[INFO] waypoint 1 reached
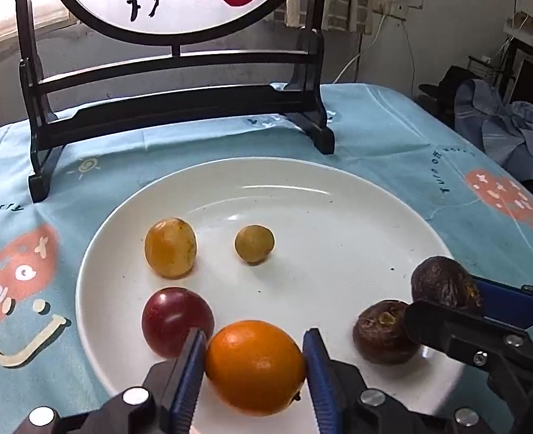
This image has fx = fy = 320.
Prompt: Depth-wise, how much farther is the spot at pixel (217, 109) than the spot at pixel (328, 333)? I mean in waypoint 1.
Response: 0.192 meters

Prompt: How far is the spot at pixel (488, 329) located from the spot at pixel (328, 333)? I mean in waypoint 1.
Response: 0.113 meters

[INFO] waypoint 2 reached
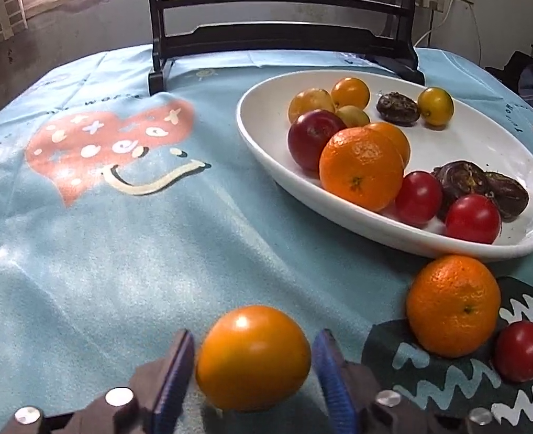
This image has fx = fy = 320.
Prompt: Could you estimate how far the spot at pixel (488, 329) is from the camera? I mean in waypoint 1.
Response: 0.091 meters

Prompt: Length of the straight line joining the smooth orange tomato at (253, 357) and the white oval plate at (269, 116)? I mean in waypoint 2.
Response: 0.199 meters

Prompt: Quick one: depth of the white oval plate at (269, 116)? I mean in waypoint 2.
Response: 0.248 meters

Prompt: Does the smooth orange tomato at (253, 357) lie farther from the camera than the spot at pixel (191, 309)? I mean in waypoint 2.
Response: nope

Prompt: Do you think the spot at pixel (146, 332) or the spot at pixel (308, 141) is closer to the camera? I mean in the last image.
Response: the spot at pixel (146, 332)

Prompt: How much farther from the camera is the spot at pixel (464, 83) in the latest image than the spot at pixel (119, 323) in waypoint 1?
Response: 0.263 meters

